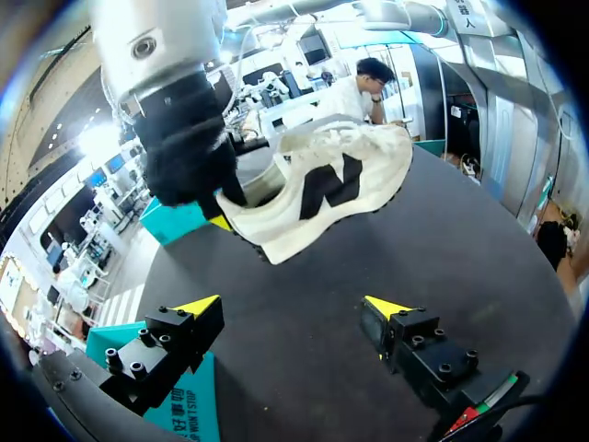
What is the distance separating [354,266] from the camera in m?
0.302

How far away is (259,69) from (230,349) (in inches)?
238.21

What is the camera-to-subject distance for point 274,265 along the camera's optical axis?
14.33 inches

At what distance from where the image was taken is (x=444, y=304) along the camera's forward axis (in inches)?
7.62

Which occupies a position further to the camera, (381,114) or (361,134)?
(381,114)

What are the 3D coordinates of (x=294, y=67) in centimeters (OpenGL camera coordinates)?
(3.9, 444.2, -415.5)

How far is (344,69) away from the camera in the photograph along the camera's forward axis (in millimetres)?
3821

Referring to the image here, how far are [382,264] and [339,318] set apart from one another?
10.9 cm

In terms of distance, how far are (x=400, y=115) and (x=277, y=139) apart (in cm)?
149.9

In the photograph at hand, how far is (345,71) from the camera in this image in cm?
383.8

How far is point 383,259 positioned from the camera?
28.9cm

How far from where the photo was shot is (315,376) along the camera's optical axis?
198 mm

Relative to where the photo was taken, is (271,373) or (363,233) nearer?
(271,373)

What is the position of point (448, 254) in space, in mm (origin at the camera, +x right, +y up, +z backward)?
(254, -47, -240)

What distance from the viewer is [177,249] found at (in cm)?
54.7

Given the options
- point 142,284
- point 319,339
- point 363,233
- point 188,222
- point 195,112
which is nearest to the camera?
point 195,112

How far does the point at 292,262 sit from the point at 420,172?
0.381 meters

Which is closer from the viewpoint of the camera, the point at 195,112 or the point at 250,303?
the point at 195,112

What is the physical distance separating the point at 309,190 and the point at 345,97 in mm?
1167

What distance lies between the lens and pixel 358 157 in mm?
214

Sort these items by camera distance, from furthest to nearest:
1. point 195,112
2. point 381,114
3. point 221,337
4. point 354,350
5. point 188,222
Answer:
point 381,114, point 188,222, point 221,337, point 354,350, point 195,112

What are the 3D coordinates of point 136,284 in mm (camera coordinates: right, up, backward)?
(-2126, -809, -1933)

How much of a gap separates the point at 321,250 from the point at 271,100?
3.806 meters
